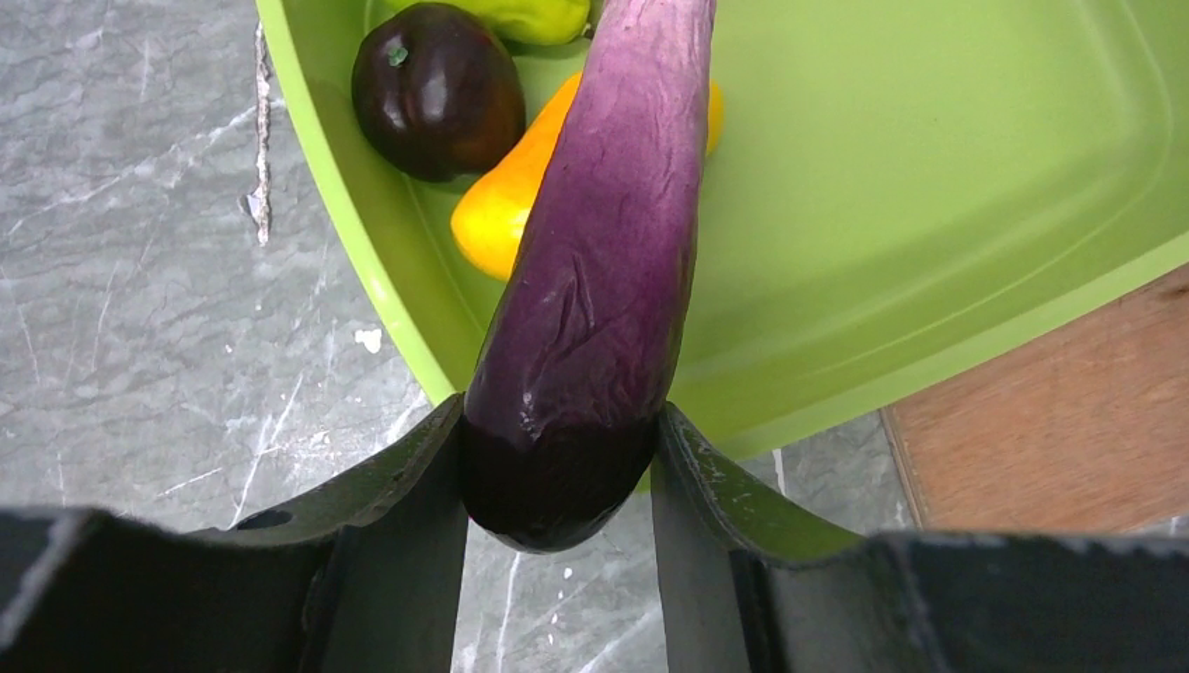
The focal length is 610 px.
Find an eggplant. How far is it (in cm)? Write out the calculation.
Position in the image: (435, 80)
Endpoints: (362, 131), (510, 57)
Apparent span = sqrt((510 - 362)**2 + (131 - 57)**2) = 165 px
Physical span ~ 6.1 cm
Depth = focal length * physical span / apparent span = 610 * 6.1 / 165 = 22.6 cm
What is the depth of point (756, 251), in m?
0.266
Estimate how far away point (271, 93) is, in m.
0.277
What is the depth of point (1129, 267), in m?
0.184
